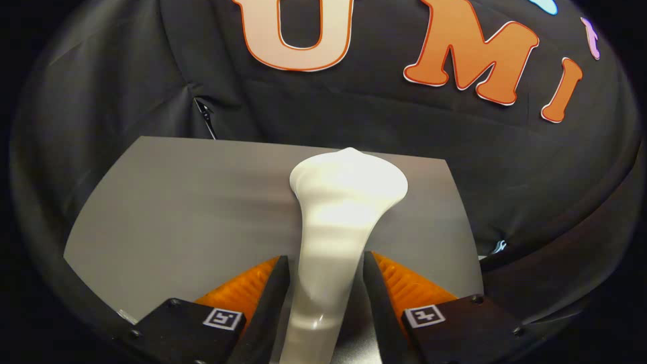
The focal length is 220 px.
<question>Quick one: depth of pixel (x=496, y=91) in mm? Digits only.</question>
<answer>430</answer>
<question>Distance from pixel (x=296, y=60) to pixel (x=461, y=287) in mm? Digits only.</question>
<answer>703</answer>
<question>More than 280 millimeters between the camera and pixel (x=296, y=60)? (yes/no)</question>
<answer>yes</answer>
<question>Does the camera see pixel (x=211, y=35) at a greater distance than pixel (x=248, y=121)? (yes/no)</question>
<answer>no</answer>
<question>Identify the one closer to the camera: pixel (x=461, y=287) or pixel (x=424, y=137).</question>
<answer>pixel (x=461, y=287)</answer>
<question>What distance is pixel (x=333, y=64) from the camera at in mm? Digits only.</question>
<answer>536</answer>
